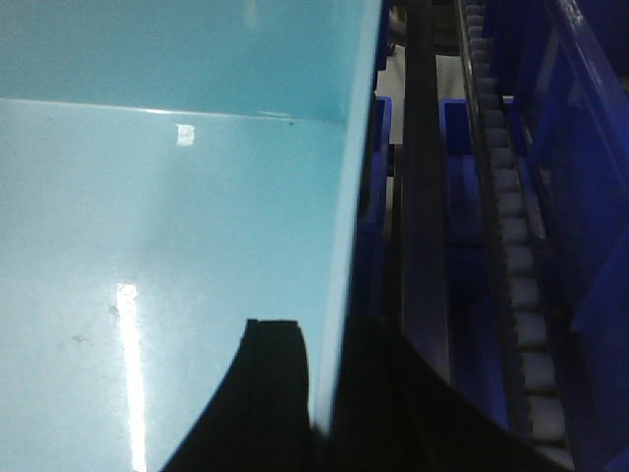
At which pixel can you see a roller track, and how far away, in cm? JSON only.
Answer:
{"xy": [511, 247], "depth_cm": 44.9}

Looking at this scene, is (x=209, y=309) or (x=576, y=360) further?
(x=576, y=360)

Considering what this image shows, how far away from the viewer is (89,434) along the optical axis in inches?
7.23

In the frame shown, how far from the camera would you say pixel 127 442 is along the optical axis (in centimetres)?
18.2

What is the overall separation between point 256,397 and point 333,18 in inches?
6.26

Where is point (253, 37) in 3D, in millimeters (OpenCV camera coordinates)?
(-25, -74, 199)

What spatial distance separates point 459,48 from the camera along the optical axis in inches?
28.51

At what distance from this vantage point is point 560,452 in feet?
1.069

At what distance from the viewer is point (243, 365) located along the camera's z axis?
8.9 centimetres

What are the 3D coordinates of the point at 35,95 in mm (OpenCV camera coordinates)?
(-126, -57, 222)

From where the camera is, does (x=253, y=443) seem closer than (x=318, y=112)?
Yes

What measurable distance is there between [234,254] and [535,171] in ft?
1.261

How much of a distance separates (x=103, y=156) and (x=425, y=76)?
0.479 metres

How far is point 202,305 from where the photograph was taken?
197mm

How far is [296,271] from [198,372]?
2.18 inches

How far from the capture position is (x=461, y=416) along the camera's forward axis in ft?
0.241

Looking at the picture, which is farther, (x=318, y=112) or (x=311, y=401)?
(x=318, y=112)

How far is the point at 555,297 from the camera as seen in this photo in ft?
1.331
